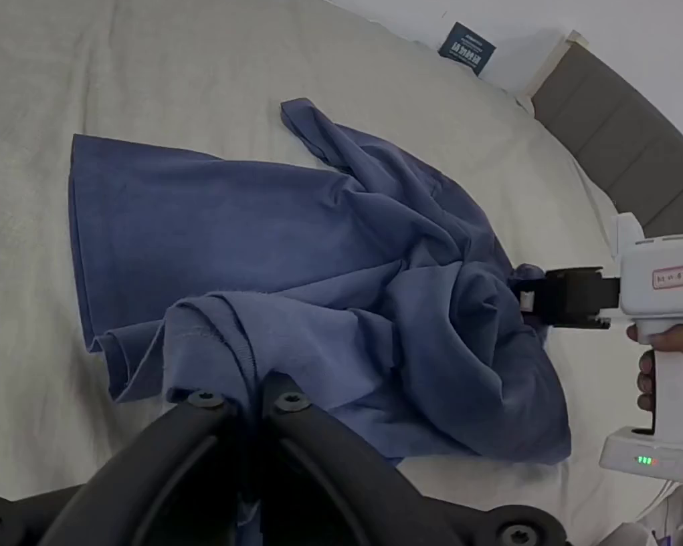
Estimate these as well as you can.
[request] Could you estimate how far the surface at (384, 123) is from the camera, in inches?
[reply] The depth is 18.4 inches.
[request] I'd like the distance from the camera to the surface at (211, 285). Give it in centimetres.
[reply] Somewhere near 21.7 centimetres.
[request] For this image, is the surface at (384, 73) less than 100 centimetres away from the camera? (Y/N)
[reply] Y
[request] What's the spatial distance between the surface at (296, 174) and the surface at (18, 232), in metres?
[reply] ~0.208 metres
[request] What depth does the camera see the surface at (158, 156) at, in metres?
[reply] About 0.242 metres from the camera.
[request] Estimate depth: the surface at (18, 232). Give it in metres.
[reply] Estimated at 0.163 metres.
